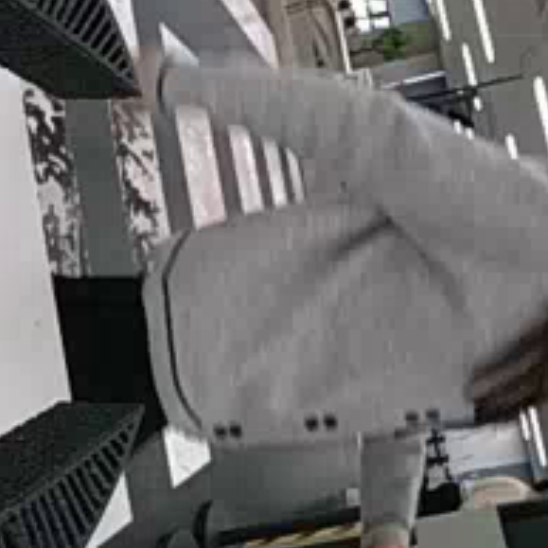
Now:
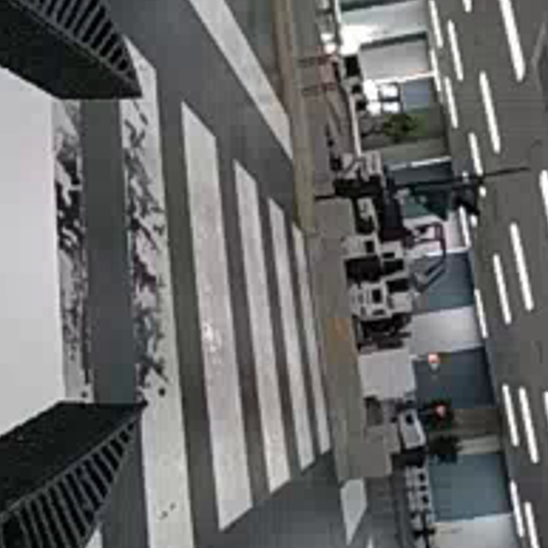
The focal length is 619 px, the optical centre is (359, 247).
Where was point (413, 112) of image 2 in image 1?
[403, 26]
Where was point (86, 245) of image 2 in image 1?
[76, 172]
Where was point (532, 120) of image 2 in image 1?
[525, 25]
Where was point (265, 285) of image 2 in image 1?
[262, 208]
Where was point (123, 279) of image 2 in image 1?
[117, 205]
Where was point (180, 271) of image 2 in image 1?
[174, 196]
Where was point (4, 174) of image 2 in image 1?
out of view
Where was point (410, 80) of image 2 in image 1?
out of view
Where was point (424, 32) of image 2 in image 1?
out of view
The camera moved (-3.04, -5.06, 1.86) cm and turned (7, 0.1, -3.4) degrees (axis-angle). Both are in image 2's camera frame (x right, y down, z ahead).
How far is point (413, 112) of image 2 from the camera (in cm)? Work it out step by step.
In image 1: (403, 26)
Lens distortion: small
Without the rotation = (403, 26) rotated by (-7, -0.1, 3.4) degrees = (411, 111)
Shift in x = 411 - 413 = -2 px, too small to triangulate
Estimated depth: about 1372.8 cm
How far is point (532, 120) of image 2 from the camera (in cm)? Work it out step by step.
In image 1: (525, 25)
Lens distortion: small
Without the rotation = (525, 25) rotated by (-7, -0.1, 3.4) degrees = (528, 117)
Shift in x = 528 - 532 = -4 px, too small to triangulate
Estimated depth: about 672.5 cm
